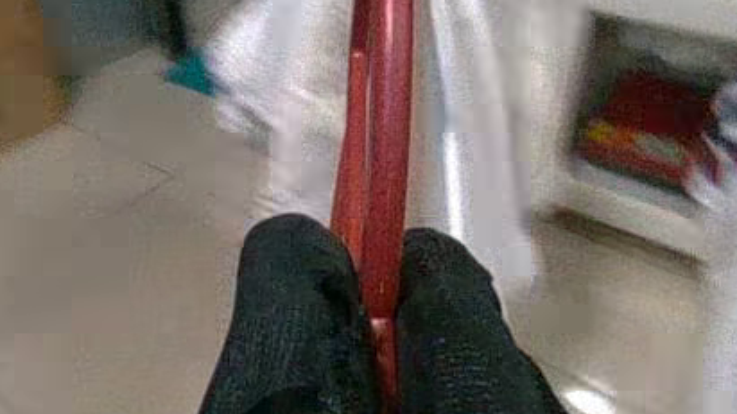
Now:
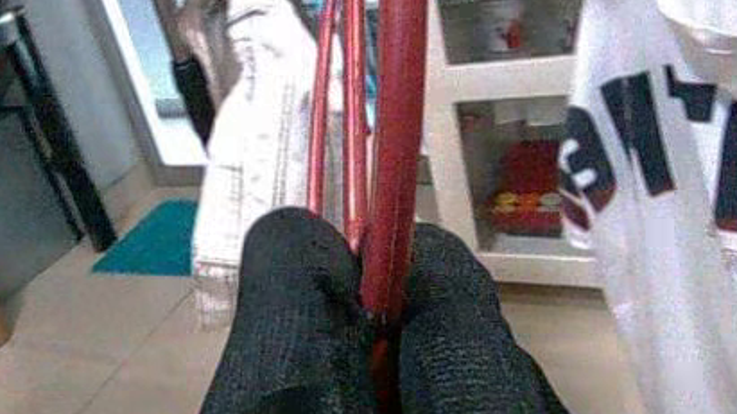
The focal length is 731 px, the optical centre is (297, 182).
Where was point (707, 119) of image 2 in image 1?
out of view
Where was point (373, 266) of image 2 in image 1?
on the gripper
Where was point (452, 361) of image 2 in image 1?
on the gripper
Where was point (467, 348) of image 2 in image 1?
on the gripper
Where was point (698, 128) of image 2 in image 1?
out of view
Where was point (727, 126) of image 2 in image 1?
out of view
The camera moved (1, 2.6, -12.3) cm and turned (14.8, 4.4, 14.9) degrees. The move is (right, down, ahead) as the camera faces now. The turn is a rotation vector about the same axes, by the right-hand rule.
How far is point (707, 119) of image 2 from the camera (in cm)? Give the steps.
Match in image 1: out of view, so can't triangulate
Estimated depth ≈ 50.0 cm
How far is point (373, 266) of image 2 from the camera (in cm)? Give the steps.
Match in image 1: it moves with the camera, so can't triangulate
Estimated depth ≈ 7.5 cm
